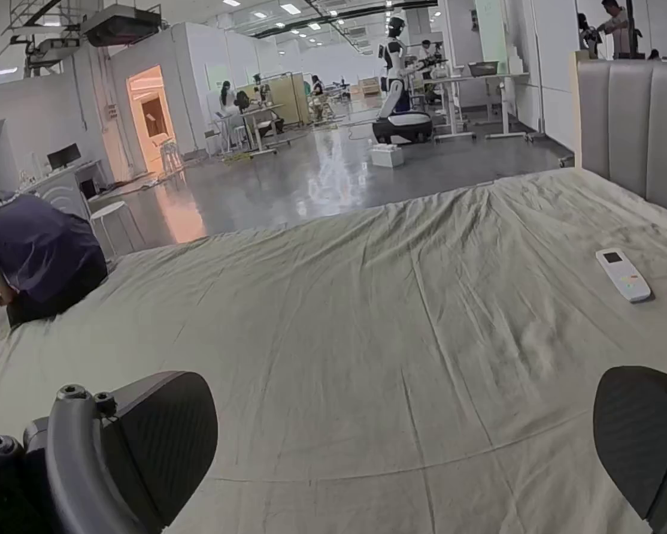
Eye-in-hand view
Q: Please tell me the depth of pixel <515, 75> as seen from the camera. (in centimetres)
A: Pixel <515, 75> sits about 278.4 cm away.
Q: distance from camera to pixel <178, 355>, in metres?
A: Close to 0.592 m.
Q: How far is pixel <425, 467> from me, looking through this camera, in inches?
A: Looks like 12.7 in.
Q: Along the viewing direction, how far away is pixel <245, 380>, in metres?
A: Looks like 0.506 m.
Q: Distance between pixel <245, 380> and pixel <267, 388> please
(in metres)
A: About 0.046 m, straight-line.
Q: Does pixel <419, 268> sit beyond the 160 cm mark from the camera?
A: No.
